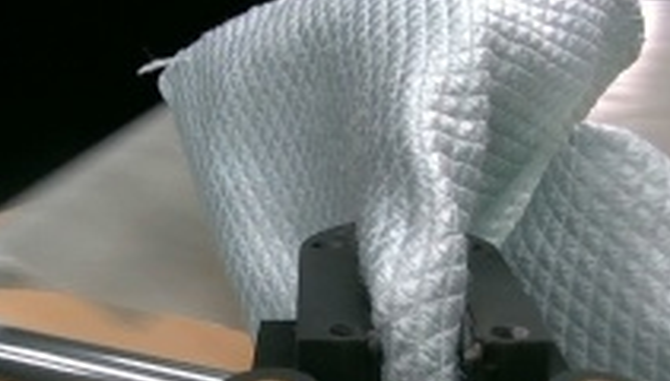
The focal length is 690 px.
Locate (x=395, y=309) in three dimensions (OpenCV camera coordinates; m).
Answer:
(0.007, 0.014, 0.080)

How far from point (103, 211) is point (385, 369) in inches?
20.98

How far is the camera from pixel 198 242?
535mm

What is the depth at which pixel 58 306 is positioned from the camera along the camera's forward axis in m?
0.452

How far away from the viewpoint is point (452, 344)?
3.14 inches

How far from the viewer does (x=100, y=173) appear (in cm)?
64.0

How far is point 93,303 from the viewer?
45.8 cm

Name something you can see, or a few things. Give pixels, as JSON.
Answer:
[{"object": "cloth", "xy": [493, 188]}]

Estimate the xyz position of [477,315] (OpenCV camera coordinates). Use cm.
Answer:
(1.7, 1.5, 8.1)

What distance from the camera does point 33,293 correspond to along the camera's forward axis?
466 mm

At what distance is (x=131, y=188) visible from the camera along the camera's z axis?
2.002 feet

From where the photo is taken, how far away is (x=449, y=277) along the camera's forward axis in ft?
0.268

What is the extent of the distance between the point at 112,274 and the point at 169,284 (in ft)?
0.145

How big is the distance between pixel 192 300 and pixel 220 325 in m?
0.034
